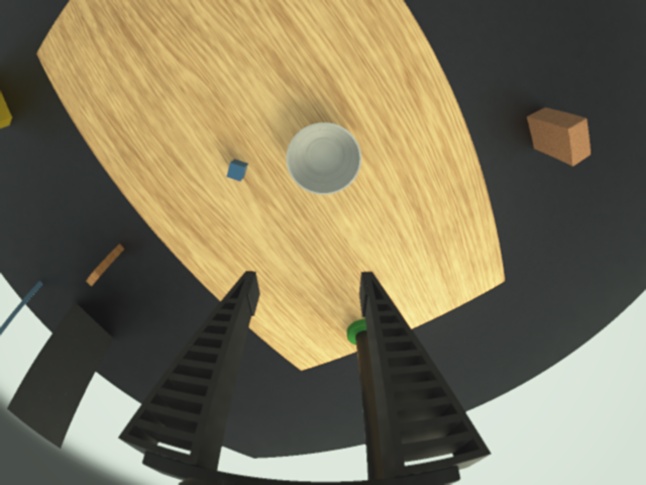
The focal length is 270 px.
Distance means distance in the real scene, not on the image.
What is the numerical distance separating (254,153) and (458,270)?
1.631 feet

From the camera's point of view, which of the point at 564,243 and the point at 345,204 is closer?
the point at 345,204

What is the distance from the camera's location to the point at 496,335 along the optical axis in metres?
2.21

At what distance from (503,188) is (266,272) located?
157.9 cm

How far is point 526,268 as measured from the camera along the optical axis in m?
1.77

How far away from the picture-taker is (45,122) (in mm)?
1061

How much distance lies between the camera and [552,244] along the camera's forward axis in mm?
1654

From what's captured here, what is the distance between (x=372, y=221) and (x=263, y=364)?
2222mm

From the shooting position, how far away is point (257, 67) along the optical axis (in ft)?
1.17

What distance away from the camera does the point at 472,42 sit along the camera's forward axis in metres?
0.99

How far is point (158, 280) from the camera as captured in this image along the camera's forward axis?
5.795 feet

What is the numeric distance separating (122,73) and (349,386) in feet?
9.53

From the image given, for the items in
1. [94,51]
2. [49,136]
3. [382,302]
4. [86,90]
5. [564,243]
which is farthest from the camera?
[564,243]

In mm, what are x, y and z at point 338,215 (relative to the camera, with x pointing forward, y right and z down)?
(494, 29, -49)

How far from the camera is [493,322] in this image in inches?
82.39

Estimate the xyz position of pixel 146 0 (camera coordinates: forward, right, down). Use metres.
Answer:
(0.263, -0.307, -0.421)

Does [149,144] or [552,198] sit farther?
[552,198]
